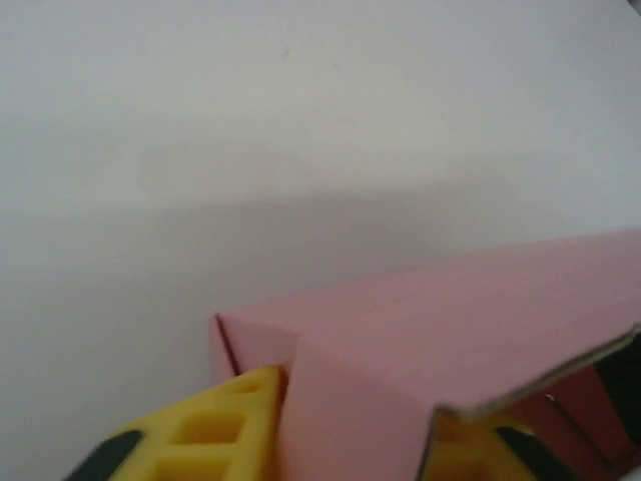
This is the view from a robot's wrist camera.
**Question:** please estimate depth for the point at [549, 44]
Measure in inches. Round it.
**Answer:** 18in

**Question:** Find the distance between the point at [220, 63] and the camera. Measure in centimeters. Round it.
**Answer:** 28cm

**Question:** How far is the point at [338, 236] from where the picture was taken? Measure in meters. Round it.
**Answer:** 0.24m

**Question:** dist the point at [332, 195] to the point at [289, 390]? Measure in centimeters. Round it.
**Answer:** 19cm

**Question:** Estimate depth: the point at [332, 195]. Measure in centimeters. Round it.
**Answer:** 25cm

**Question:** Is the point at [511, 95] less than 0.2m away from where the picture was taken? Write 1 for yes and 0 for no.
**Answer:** 0

